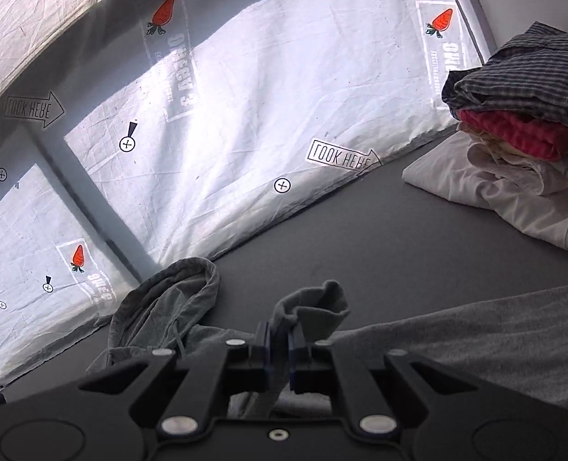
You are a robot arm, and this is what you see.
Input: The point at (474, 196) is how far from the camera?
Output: ~35.3 cm
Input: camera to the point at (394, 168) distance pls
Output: ~56.2 cm
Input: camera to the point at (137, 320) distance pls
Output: ~58.1 cm
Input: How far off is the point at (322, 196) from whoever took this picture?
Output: ~61.2 cm
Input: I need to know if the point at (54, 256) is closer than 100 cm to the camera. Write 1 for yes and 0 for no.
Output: 1
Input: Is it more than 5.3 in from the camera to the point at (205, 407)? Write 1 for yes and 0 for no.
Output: 0
